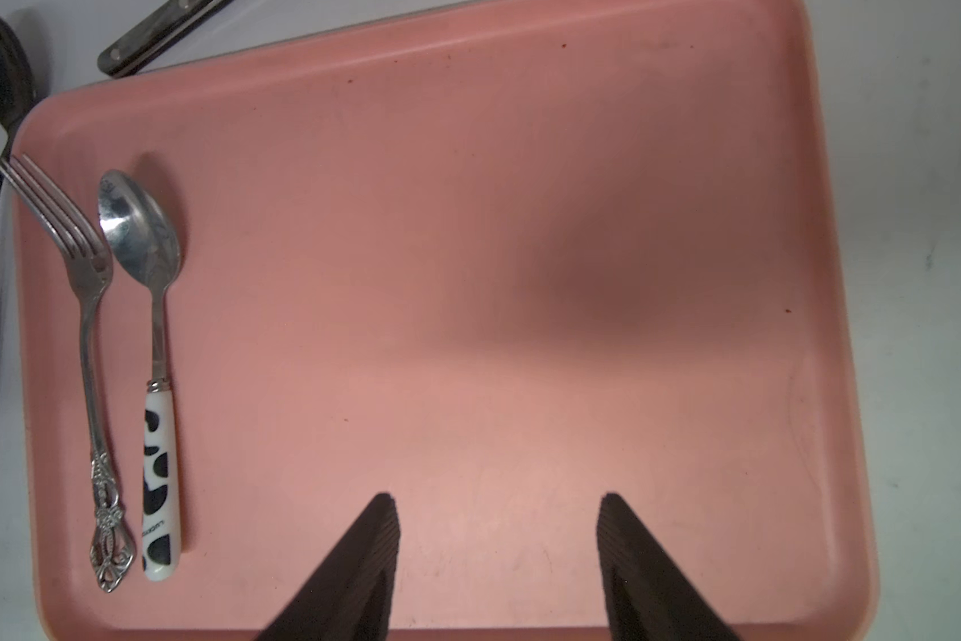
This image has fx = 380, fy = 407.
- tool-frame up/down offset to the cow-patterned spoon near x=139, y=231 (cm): up 3.1
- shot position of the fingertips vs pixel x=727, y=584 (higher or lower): higher
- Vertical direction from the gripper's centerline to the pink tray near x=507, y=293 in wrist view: up
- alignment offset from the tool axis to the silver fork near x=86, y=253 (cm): left 21.5 and up 1.7
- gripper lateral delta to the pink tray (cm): right 0.5
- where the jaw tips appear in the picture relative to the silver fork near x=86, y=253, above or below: below
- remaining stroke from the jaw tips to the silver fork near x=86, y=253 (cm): 12.4
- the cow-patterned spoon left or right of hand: left
